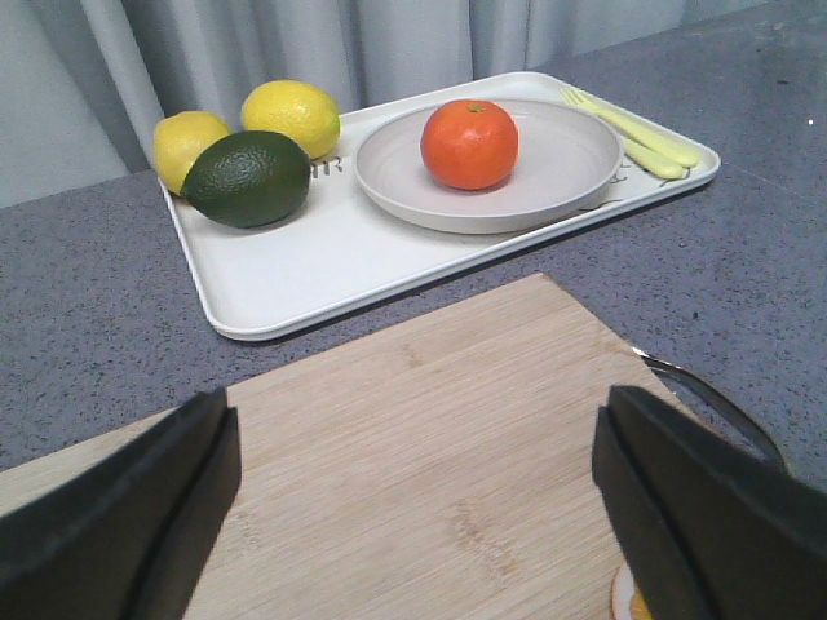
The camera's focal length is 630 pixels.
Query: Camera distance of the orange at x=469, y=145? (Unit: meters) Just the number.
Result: 0.437
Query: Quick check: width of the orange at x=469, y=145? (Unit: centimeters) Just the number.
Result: 6.9
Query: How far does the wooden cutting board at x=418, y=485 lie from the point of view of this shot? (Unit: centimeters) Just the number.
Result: 26.0
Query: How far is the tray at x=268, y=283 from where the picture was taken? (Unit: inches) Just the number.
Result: 15.9
